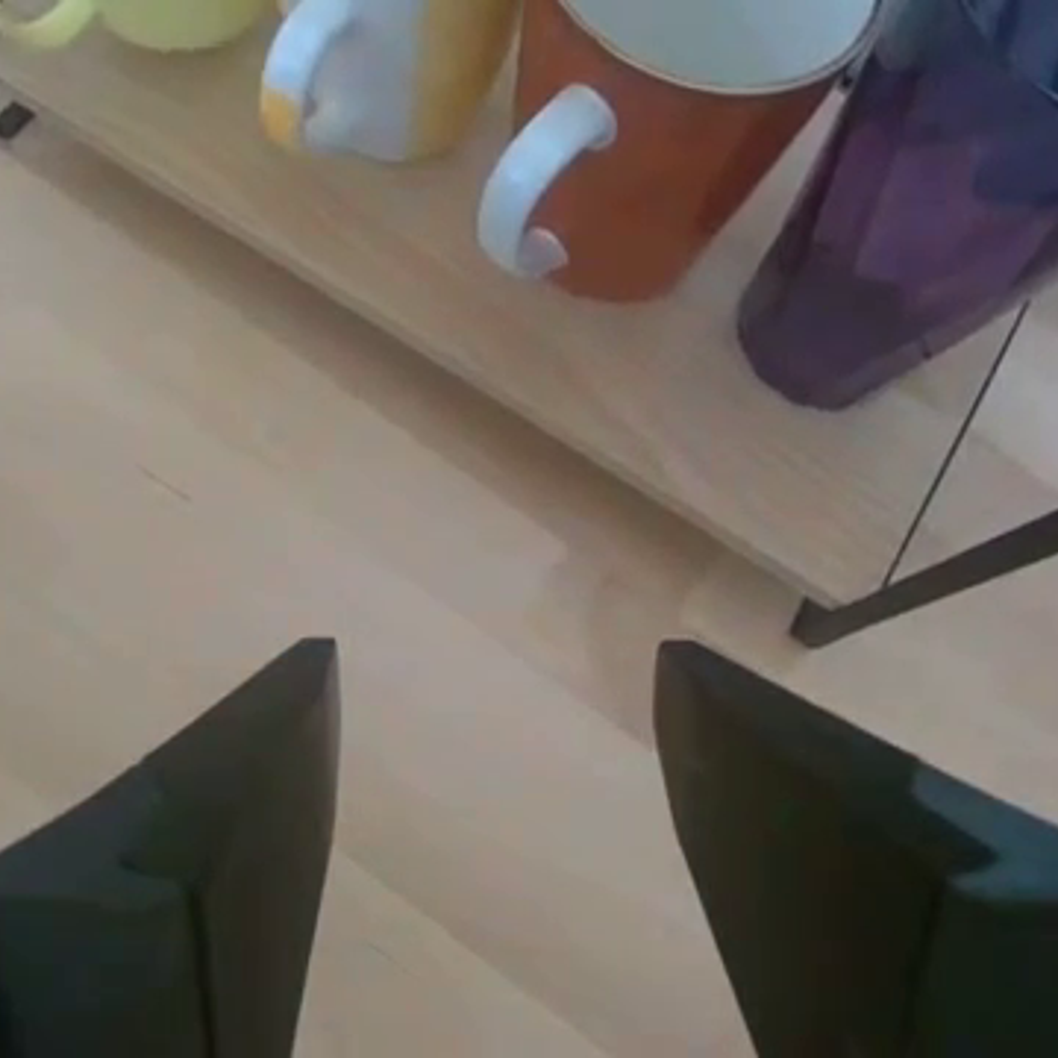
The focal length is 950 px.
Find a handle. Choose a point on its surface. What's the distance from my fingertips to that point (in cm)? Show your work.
Where the fingertips would meet: at (515, 692), depth ≈ 10.9 cm
Handle: at (568, 130), depth ≈ 24.9 cm
Forward = object depth - fingertip depth = 24.9 - 10.9 = 14.0 cm
Right of the fingertips ≈ 2.8 cm
Down from the fingertips ≈ -12.4 cm
Total distance = sqrt(forward^2 + right^2 + down^2) = sqrt(14.0^2 + 2.8^2 + (-12.4)^2) = 18.9 cm
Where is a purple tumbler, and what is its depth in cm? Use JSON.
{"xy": [1047, 116], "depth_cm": 21.1}
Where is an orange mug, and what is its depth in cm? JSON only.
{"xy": [668, 89], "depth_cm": 24.0}
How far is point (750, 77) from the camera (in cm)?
24.0
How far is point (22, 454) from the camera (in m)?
0.37
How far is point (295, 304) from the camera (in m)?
0.39
